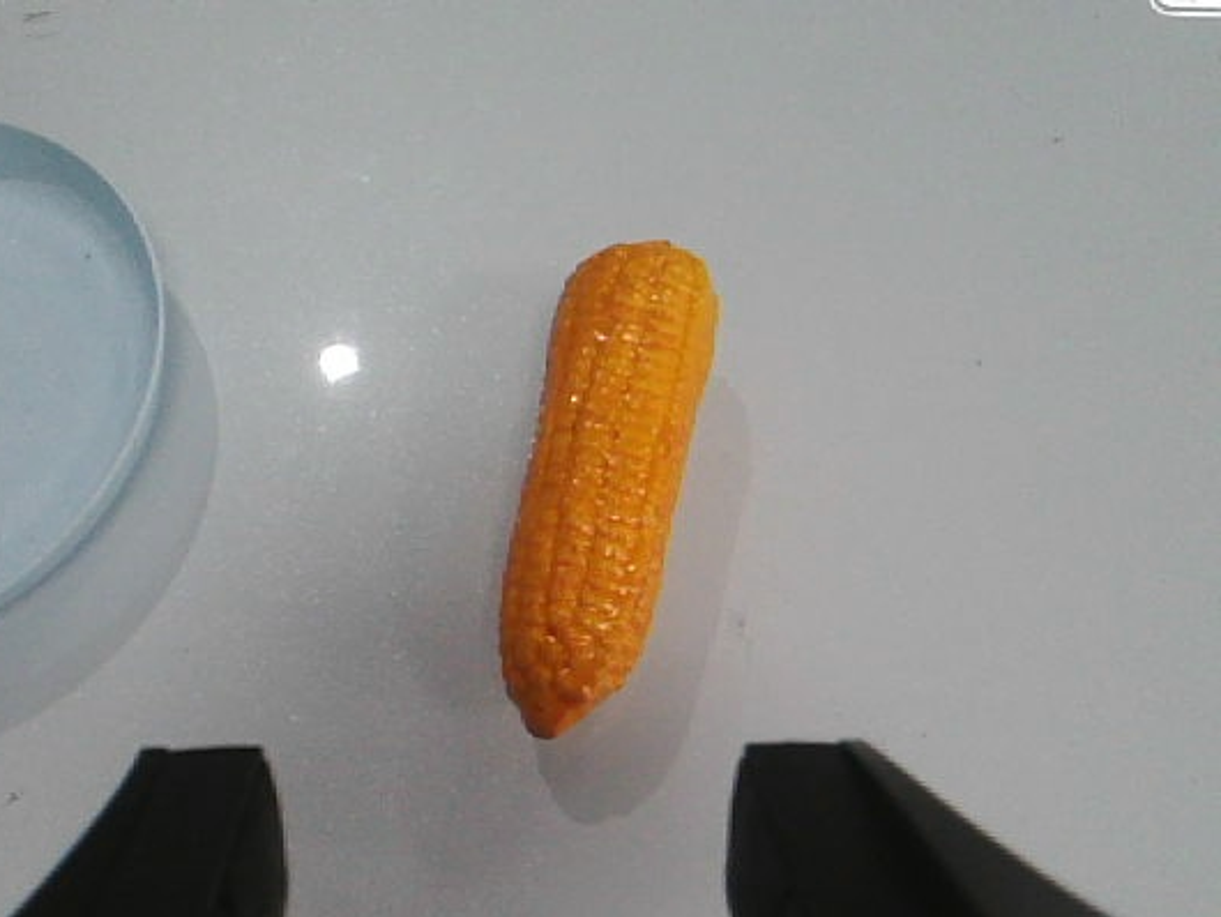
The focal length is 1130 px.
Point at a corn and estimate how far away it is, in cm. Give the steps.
Pixel: (630, 358)
Edge pixels: (553, 736), (652, 242)
Apparent size = sqrt((652 - 553)^2 + (736 - 242)^2) = 504 px
Physical size: about 13.2 cm
Depth = focal length * physical size / apparent size = 1130 * 13.2 / 504 = 29.6 cm
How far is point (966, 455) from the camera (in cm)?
31.7
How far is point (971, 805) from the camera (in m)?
0.282
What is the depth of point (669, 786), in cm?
29.0
